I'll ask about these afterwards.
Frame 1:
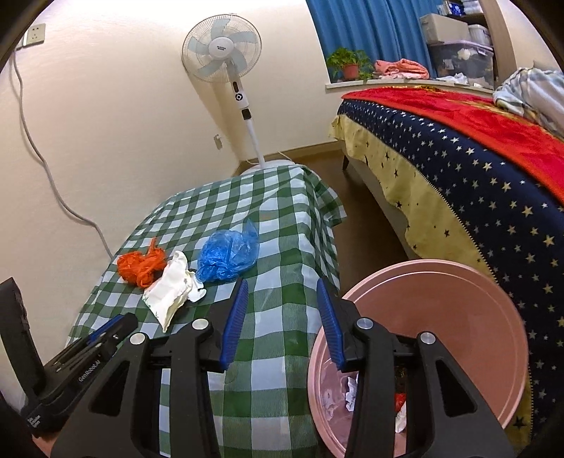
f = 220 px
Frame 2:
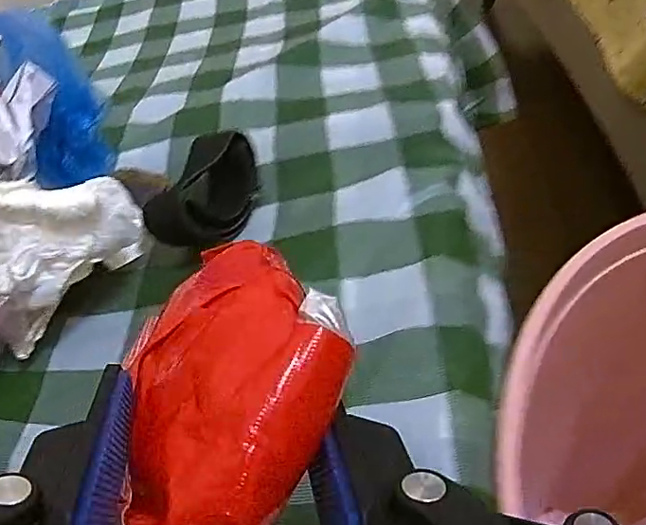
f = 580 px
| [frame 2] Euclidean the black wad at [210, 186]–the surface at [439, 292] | 10.7 centimeters |
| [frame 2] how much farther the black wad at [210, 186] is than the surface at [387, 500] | 16.3 centimeters |
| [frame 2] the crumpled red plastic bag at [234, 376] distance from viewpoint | 9.8 centimeters |
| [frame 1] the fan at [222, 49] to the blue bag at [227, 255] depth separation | 50.0 centimeters |
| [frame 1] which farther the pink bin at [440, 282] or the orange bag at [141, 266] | the orange bag |
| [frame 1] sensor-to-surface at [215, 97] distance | 122.8 centimeters |
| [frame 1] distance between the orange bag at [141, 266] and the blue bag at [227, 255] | 16.0 centimeters |
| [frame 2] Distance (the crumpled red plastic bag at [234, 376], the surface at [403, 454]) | 3.2 centimeters |
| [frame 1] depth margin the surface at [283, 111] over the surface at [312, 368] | 115.2 centimeters |
